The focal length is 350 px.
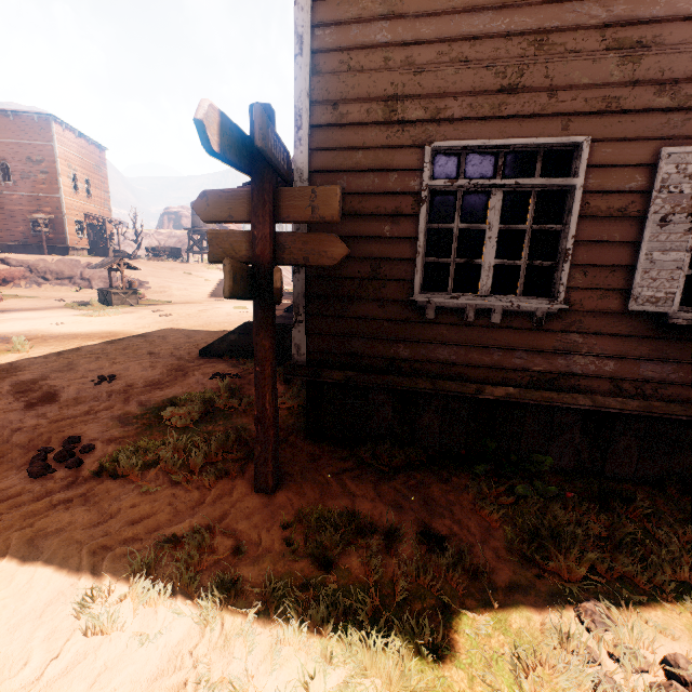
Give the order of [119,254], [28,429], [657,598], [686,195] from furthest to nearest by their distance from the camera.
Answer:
[119,254] > [28,429] > [686,195] > [657,598]

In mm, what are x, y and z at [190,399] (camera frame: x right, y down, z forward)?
(-2435, 840, 5430)

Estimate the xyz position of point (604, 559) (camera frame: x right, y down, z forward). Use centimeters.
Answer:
(189, 156, 252)

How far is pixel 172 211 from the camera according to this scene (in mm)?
64062

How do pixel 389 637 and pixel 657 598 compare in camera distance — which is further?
pixel 657 598

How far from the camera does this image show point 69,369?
697 centimetres

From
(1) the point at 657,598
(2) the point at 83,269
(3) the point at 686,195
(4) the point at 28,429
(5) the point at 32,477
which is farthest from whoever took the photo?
(2) the point at 83,269

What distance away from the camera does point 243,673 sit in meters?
1.82

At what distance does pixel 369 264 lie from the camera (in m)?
3.69

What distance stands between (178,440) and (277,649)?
8.20ft

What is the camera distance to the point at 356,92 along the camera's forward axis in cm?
337

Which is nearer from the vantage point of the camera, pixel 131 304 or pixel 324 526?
pixel 324 526

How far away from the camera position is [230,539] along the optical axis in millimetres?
2674

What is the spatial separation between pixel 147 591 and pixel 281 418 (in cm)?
279

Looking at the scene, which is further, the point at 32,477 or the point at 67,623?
the point at 32,477

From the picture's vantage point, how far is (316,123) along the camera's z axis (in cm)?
350

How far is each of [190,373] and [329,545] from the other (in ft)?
17.7

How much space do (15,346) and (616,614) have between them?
36.1 feet

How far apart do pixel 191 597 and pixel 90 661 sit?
0.53 metres

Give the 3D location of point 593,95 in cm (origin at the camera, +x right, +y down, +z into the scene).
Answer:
(214, -216, 299)

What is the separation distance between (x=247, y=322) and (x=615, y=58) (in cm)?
697

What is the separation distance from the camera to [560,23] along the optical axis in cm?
293

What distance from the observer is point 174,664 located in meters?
1.83
